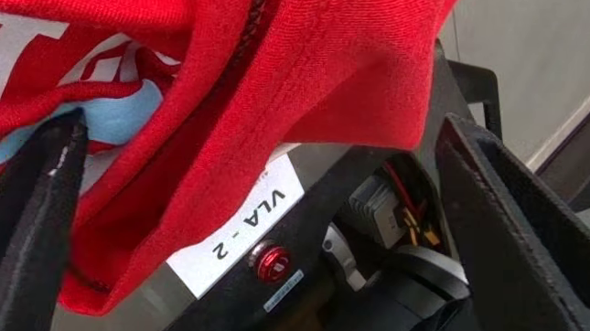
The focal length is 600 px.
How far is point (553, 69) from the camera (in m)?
1.11
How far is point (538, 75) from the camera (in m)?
1.08
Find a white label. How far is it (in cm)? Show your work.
Pixel: (199, 262)
Edge pixels: (182, 280), (295, 172)
Size in pixels = sqrt((295 - 182)^2 + (280 - 172)^2) = 156 px
True size: about 10.1 cm
Distance from the camera = focal length * true size / size in pixels = 600 * 10.1 / 156 = 38.8 cm
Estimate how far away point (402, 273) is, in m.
0.41
